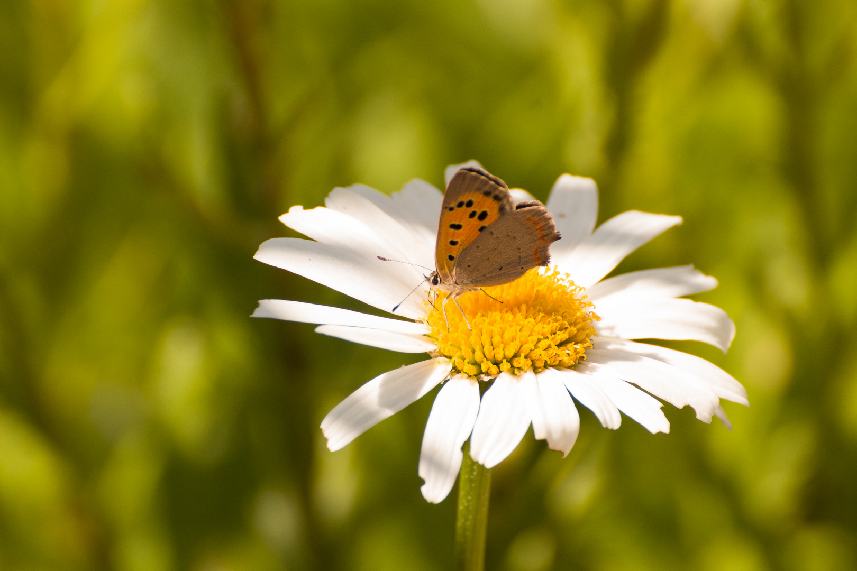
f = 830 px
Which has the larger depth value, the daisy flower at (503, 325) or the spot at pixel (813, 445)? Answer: It would be the spot at pixel (813, 445).
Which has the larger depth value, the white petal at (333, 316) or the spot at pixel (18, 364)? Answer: It would be the spot at pixel (18, 364).
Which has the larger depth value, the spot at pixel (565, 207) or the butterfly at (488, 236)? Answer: It would be the spot at pixel (565, 207).
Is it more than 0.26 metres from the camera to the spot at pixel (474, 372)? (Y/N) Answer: N
